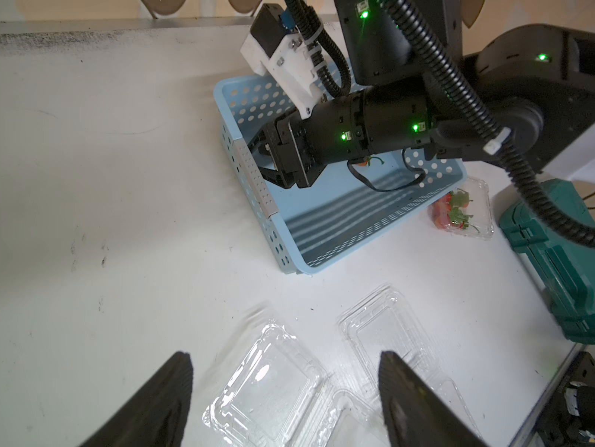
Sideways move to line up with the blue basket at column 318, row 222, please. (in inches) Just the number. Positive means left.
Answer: -1.7
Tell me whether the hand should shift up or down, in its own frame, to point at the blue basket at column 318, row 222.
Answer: down
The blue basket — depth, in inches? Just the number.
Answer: 13.5
